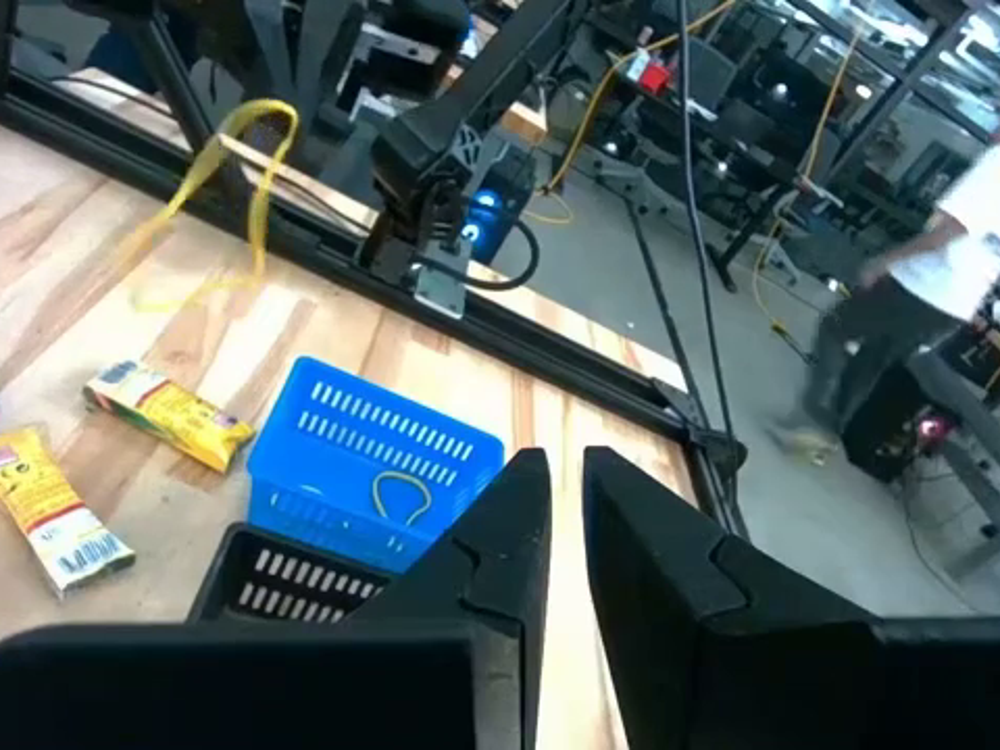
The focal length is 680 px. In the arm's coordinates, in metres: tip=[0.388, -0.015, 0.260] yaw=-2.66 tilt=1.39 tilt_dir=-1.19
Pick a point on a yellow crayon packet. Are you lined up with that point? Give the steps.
Yellow crayon packet: pixel (7, 461)
Spot straight below the gripper: below the image
Error right in the image: about -0.167 m
Error up in the image: about 0.171 m
Image right, in the arm's axes = (cos(yaw), sin(yaw)) = (cos(-2.66), sin(-2.66)) = (-0.886, -0.463)
Image up, in the arm's axes = (-sin(yaw), cos(yaw)) = (0.463, -0.886)
Move = error right * image right + error up * image up = -0.167 * (-0.886, -0.463) + 0.171 * (0.463, -0.886) = (0.227, -0.074) m
Goal = tip + move = (0.388, -0.015) + (0.227, -0.074) = (0.615, -0.089) m
Length of the move = sqrt(0.227^2 + (-0.074)^2) = 0.239 m
Lined up (within 0.02 m)? 0.239 >= 0.02, so no
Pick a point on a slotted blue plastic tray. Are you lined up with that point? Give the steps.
Slotted blue plastic tray: pixel (344, 434)
Spot straight below the gripper: below the image
Error right in the image: about -0.016 m
Error up in the image: about 0.289 m
Image right, in the arm's axes = (cos(yaw), sin(yaw)) = (cos(-2.66), sin(-2.66)) = (-0.886, -0.463)
Image up, in the arm's axes = (-sin(yaw), cos(yaw)) = (0.463, -0.886)
Move = error right * image right + error up * image up = -0.016 * (-0.886, -0.463) + 0.289 * (0.463, -0.886) = (0.148, -0.249) m
Goal = tip + move = (0.388, -0.015) + (0.148, -0.249) = (0.536, -0.264) m
Length of the move = sqrt(0.148^2 + (-0.249)^2) = 0.290 m
Lined up (within 0.02 m)? 0.290 >= 0.02, so no
